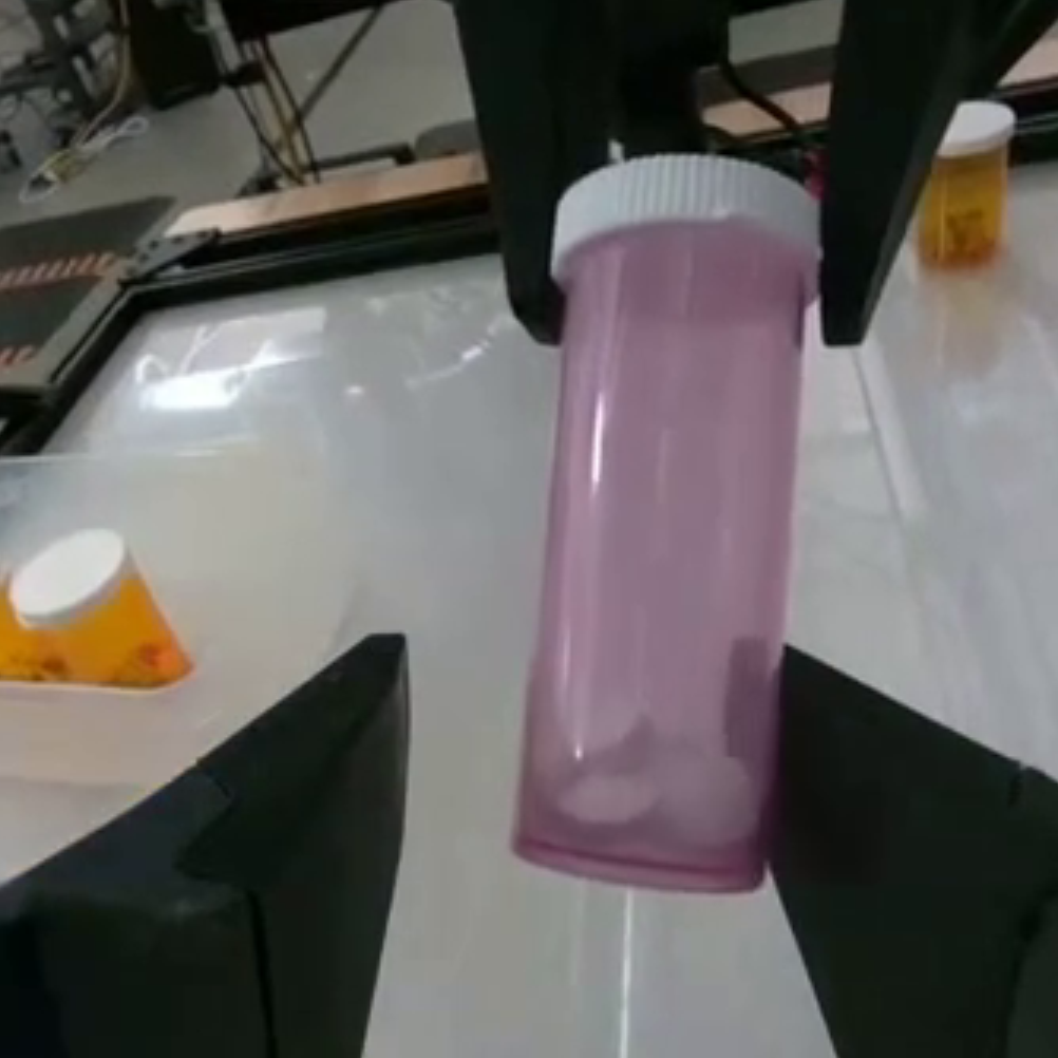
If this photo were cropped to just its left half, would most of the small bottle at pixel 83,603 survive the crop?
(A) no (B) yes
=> (B)
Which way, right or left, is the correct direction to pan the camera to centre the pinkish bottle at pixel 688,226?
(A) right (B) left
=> (A)
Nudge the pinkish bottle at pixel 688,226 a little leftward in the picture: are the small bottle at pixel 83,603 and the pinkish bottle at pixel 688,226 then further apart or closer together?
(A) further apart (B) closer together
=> (B)
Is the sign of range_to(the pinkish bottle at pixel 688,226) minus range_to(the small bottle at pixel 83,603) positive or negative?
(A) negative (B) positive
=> (A)
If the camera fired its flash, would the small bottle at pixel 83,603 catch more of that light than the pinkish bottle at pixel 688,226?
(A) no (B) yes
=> (A)
